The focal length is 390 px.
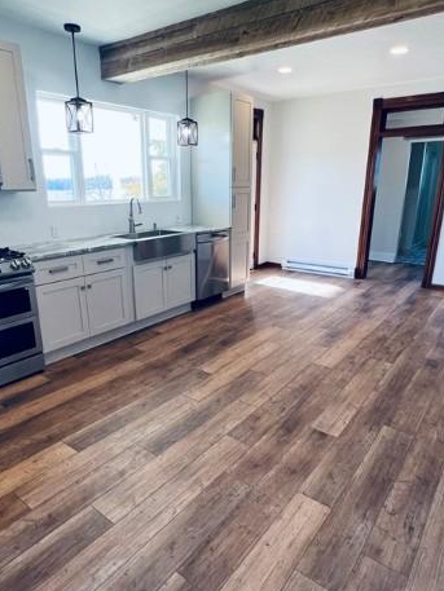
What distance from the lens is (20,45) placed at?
3093 millimetres

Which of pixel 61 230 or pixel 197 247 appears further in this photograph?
pixel 197 247

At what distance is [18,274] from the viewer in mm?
2831

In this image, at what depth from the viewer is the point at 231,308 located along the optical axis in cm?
480

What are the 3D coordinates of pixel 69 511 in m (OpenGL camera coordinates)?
(-0.74, -1.04, -1.82)

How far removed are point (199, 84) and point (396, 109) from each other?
279cm

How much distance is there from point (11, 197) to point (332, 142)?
4739 millimetres

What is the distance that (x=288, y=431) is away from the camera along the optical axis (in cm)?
245

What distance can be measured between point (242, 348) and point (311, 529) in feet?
6.40

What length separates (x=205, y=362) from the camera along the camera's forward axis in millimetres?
3339

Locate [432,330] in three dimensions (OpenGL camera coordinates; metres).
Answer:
(2.19, -0.37, -4.12)

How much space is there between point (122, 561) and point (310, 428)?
1.34 metres

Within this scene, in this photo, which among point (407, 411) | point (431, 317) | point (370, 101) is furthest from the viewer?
point (370, 101)

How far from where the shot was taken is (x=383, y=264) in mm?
7211

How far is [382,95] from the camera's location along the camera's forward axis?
5.55 meters

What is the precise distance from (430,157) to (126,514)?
818cm

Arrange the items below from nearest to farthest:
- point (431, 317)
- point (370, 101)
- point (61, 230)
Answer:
point (61, 230) → point (431, 317) → point (370, 101)

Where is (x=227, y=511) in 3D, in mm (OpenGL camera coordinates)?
(21, -1035, -1846)

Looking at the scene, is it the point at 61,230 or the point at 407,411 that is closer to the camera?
the point at 407,411

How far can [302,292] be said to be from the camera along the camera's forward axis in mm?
5455

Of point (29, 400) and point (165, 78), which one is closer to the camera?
point (29, 400)

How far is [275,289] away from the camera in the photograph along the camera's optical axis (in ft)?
18.6

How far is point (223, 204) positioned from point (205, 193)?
0.32 metres
